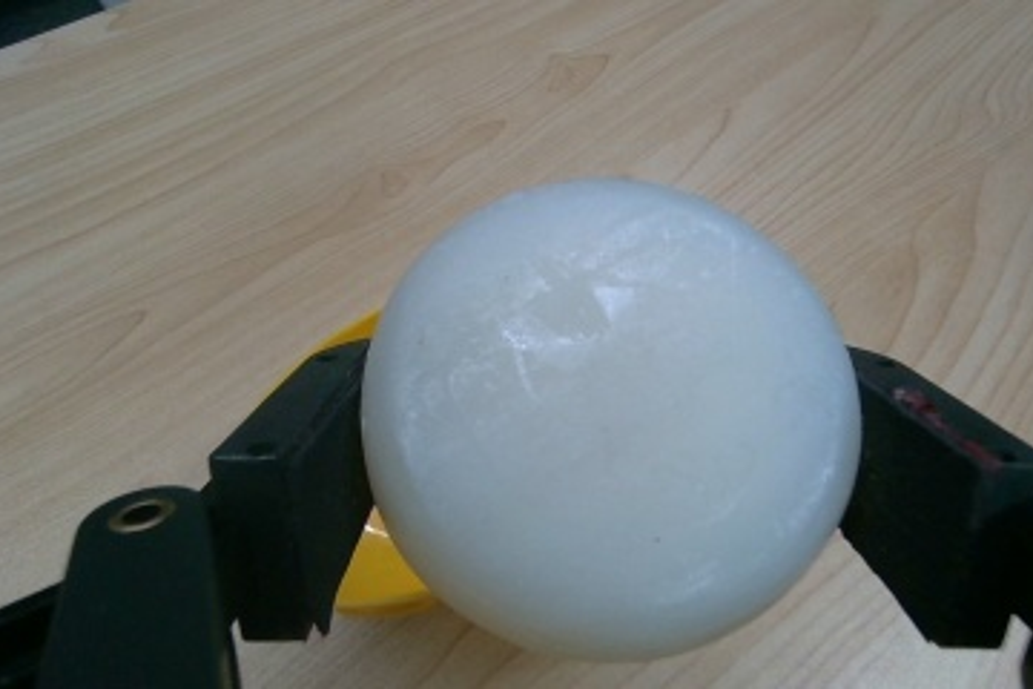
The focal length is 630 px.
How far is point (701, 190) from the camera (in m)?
0.261
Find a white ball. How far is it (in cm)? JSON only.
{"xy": [612, 403], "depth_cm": 6.5}
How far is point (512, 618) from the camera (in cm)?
6.3
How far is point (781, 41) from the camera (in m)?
0.308
